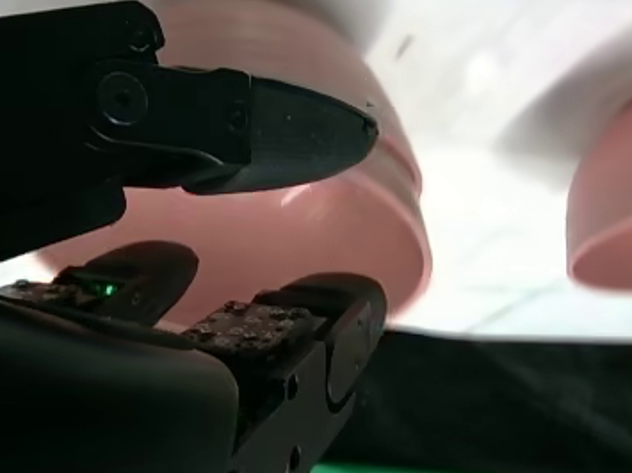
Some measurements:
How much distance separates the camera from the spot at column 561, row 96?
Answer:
Approximately 0.280 meters.
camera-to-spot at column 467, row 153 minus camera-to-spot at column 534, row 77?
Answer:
Around 0.053 meters deeper.
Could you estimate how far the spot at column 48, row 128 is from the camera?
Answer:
Looks like 0.085 meters.
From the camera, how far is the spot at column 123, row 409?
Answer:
Its depth is about 0.072 meters.
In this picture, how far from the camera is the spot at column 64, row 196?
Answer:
Depth: 0.089 meters.
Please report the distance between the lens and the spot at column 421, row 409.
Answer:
I'd say 0.839 meters.
